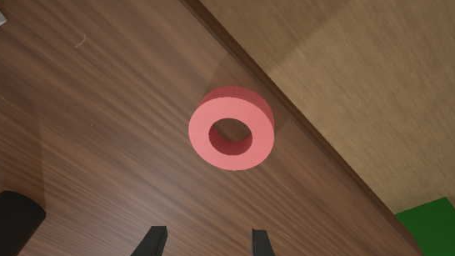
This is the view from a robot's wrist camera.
Identify the one nearer the gripper fingertips: the spot at pixel (9,173) or the roll of tape at pixel (240,109). Tell me briefly.
=> Should be the roll of tape at pixel (240,109).
